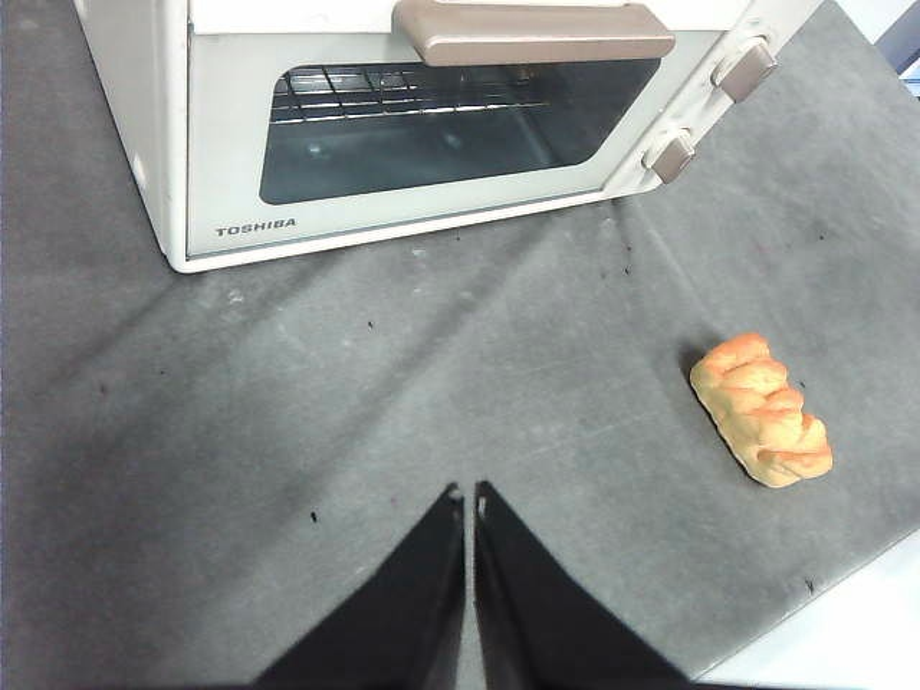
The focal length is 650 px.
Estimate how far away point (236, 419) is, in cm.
34.3
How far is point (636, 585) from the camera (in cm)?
38.2
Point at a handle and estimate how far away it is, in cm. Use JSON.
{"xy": [454, 35], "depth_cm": 24.4}
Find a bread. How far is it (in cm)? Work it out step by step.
Location: (778, 442)
Endpoints: (716, 347), (803, 477)
Size in pixels = √((803 − 716)² + (477 − 347)²) = 156 px
Physical size ≈ 10.1 cm
Distance from the camera = focal length × physical size ÷ size in pixels = 650 × 10.1 ÷ 156 = 42.1 cm
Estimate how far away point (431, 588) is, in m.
0.082
